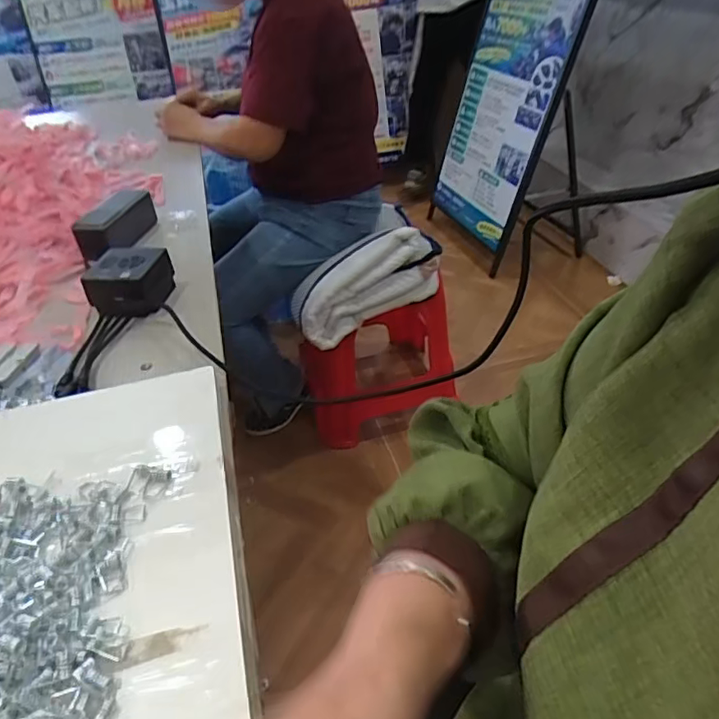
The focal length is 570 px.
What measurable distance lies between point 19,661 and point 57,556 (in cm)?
6.8

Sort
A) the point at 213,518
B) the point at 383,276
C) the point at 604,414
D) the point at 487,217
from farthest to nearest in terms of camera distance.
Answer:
the point at 487,217 > the point at 383,276 > the point at 213,518 > the point at 604,414

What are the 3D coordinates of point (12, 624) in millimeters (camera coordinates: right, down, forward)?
(-194, 148, 317)

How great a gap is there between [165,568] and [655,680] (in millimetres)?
274

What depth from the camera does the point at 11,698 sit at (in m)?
0.28

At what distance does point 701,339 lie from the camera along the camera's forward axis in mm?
218

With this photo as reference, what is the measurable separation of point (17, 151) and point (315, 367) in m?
0.89

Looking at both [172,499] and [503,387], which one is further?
[503,387]

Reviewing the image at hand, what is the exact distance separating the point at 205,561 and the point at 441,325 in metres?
1.34

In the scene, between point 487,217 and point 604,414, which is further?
point 487,217

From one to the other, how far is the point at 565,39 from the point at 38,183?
154.1cm

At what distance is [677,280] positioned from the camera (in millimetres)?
228

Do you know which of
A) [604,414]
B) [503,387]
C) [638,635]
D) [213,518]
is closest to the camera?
[638,635]

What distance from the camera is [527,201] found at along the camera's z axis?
1.93 meters

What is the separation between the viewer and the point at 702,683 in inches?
7.20

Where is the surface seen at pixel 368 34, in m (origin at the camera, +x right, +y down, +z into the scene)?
(0.040, -1.364, 2.377)

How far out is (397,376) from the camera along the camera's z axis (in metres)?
1.65

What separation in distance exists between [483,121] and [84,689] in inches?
85.23

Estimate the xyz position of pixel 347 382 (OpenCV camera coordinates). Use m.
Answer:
(-0.034, 0.065, 1.639)

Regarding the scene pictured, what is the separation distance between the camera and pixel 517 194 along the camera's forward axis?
189.7cm

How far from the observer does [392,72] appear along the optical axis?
2.56m

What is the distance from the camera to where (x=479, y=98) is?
2.07m

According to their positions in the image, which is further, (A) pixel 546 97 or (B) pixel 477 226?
(B) pixel 477 226
